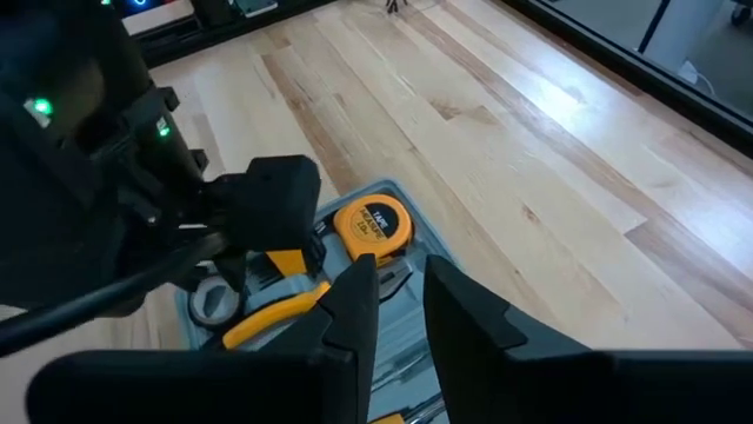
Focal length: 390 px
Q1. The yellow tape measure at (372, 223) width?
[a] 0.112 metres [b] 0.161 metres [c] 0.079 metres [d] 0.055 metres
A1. d

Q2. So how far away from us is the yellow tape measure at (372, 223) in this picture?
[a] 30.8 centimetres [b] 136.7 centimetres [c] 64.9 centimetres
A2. a

